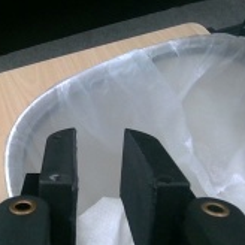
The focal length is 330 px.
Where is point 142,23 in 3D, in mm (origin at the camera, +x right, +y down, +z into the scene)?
(86, -457, 1543)

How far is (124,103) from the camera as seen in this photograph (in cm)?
24.0

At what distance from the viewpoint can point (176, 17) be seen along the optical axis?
159.3 cm

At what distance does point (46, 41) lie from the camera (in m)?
1.351

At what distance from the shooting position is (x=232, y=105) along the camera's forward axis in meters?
0.270

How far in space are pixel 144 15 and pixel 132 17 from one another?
0.090 metres

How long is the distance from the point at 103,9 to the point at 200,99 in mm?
1196

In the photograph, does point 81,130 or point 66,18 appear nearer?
point 81,130

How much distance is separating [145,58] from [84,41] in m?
1.244

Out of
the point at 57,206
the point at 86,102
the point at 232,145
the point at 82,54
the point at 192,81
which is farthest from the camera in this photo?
the point at 82,54

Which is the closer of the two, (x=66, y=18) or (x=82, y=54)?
(x=82, y=54)

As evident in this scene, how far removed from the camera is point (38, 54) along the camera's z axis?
1345 mm

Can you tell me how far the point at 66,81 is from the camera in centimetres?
21.3

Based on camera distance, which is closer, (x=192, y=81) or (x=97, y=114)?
(x=97, y=114)

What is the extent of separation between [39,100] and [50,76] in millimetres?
367

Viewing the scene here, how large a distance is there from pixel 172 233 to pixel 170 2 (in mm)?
1578

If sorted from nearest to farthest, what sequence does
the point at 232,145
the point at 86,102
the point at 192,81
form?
1. the point at 86,102
2. the point at 192,81
3. the point at 232,145

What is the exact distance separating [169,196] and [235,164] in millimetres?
237

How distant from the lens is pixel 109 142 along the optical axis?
0.250 meters

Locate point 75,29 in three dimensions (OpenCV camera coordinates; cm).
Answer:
(-20.3, -39.7, 137.8)

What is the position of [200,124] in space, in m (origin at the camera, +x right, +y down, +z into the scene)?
(0.063, 0.002, 0.281)

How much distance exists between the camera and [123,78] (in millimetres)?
232

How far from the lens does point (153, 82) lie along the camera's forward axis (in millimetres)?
245
